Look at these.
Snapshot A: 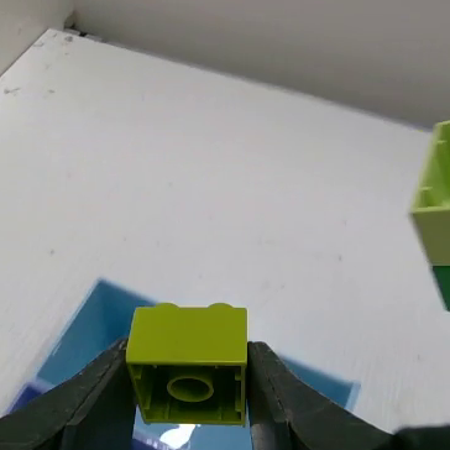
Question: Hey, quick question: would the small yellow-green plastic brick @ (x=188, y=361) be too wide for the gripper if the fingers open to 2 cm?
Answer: yes

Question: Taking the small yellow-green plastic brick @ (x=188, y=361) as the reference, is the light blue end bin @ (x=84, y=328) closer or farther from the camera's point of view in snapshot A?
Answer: farther

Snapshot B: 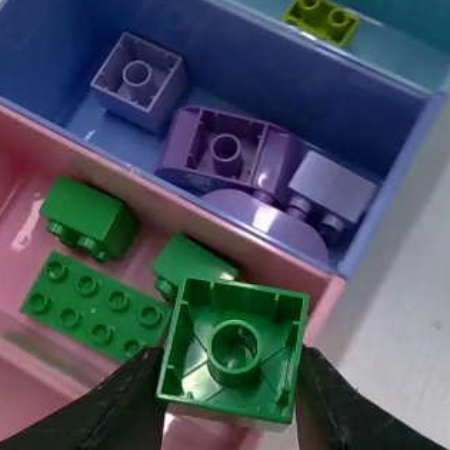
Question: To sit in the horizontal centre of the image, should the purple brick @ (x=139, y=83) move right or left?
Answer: right

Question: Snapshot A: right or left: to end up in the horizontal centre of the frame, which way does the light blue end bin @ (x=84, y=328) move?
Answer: right

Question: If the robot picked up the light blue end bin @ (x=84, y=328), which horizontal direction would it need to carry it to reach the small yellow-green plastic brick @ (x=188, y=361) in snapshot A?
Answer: right

